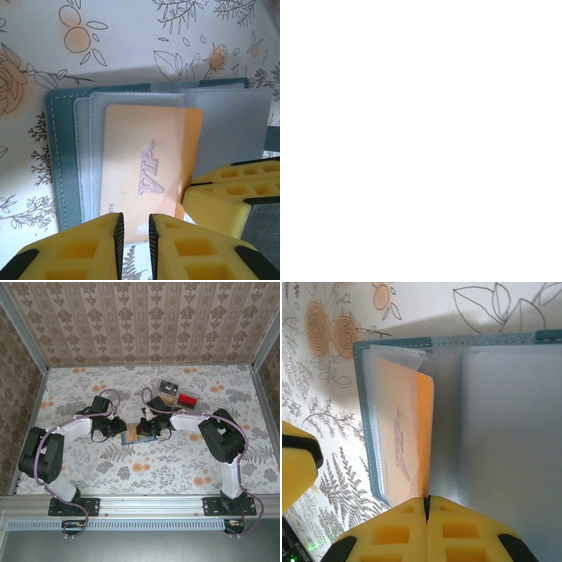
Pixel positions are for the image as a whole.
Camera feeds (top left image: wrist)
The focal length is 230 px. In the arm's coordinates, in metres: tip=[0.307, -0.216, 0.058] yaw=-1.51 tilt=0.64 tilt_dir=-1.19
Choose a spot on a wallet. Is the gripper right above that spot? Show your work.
Wallet: at (58, 163)
Spot straight below the gripper: (97, 190)
Error right in the image ≈ -0.018 m
Error up in the image ≈ 0.018 m
Image right, in the arm's axes = (cos(yaw), sin(yaw)) = (cos(-1.51), sin(-1.51)) = (0.061, -0.998)
Image up, in the arm's axes = (-sin(yaw), cos(yaw)) = (0.998, 0.061)
Move = error right × image right + error up × image up = -0.018 × (0.061, -0.998) + 0.018 × (0.998, 0.061) = (0.017, 0.019) m
Target = tip + move = (0.307, -0.216) + (0.017, 0.019) = (0.324, -0.197) m
Length of the move = √(0.017² + 0.019²) = 0.025 m
Lined up (within 0.02 m)? 0.025 ≥ 0.02, so no
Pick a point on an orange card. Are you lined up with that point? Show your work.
Orange card: at (142, 157)
Spot straight below the gripper: (97, 190)
Error right in the image ≈ 0.025 m
Error up in the image ≈ 0.016 m
Image right, in the arm's axes = (cos(yaw), sin(yaw)) = (cos(-1.51), sin(-1.51)) = (0.061, -0.998)
Image up, in the arm's axes = (-sin(yaw), cos(yaw)) = (0.998, 0.061)
Move = error right × image right + error up × image up = 0.025 × (0.061, -0.998) + 0.016 × (0.998, 0.061) = (0.017, -0.024) m
Target = tip + move = (0.307, -0.216) + (0.017, -0.024) = (0.324, -0.240) m
Length of the move = √(0.017² + (-0.024)²) = 0.029 m
Lined up (within 0.02 m)? 0.029 ≥ 0.02, so no
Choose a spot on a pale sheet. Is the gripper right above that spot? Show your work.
Pale sheet: at (230, 129)
Spot straight below the gripper: (97, 190)
Error right in the image ≈ 0.099 m
Error up in the image ≈ 0.022 m
Image right, in the arm's axes = (cos(yaw), sin(yaw)) = (cos(-1.51), sin(-1.51)) = (0.061, -0.998)
Image up, in the arm's axes = (-sin(yaw), cos(yaw)) = (0.998, 0.061)
Move = error right × image right + error up × image up = 0.099 × (0.061, -0.998) + 0.022 × (0.998, 0.061) = (0.028, -0.097) m
Target = tip + move = (0.307, -0.216) + (0.028, -0.097) = (0.335, -0.313) m
Length of the move = √(0.028² + (-0.097)²) = 0.101 m
Lined up (within 0.02 m)? 0.101 ≥ 0.02, so no
